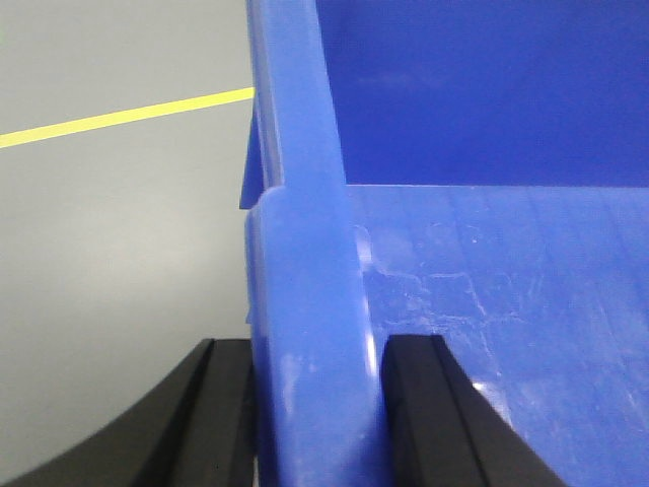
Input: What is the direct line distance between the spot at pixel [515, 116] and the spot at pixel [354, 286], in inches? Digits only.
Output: 8
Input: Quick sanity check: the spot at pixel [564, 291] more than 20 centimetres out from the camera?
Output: yes
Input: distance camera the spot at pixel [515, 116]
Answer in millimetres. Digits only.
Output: 273
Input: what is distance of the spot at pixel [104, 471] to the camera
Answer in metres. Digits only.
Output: 0.07
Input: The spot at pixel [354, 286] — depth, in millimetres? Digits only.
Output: 100
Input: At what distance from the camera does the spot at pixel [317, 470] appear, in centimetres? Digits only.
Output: 8
